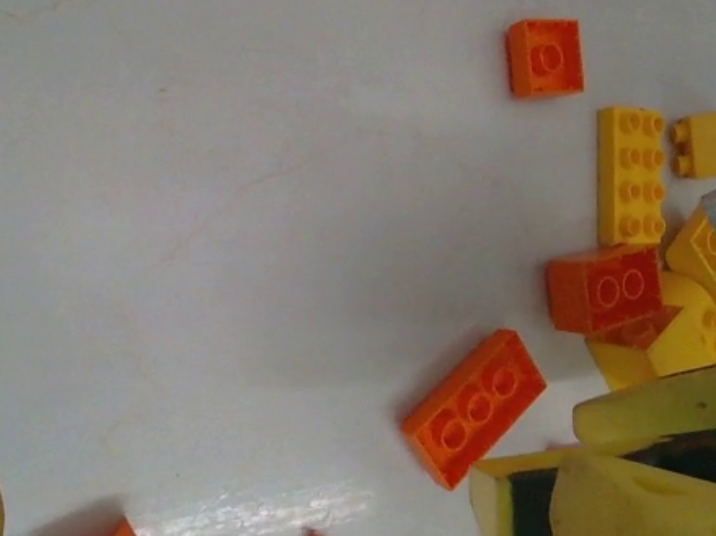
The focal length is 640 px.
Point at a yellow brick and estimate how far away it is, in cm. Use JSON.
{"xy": [632, 191], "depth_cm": 29.5}
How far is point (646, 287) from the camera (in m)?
0.28
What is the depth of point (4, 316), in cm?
19.9
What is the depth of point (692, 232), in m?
0.30
